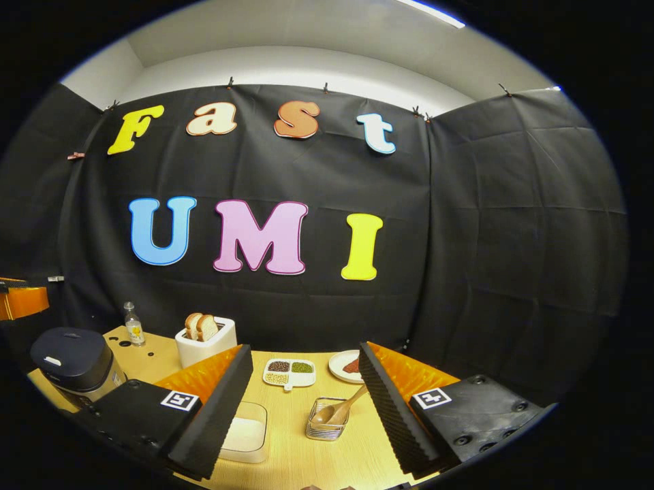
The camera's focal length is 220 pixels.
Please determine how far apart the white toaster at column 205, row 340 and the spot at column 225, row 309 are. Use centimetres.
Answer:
31 cm
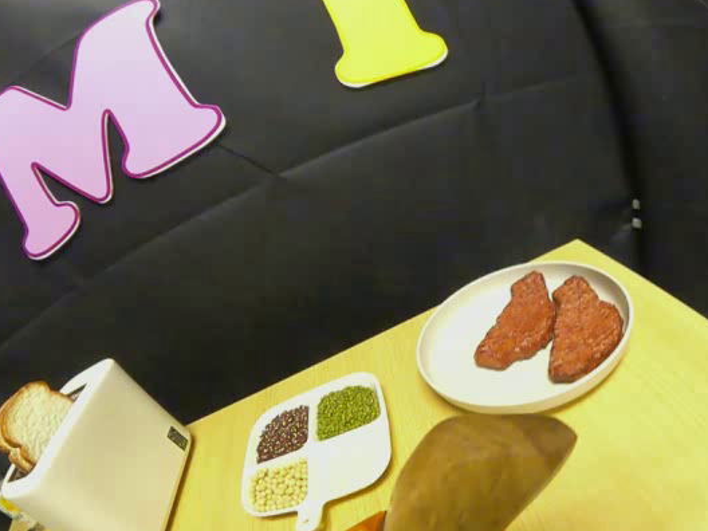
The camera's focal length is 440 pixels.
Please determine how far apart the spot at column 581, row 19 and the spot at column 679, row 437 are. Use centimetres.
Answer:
76 cm
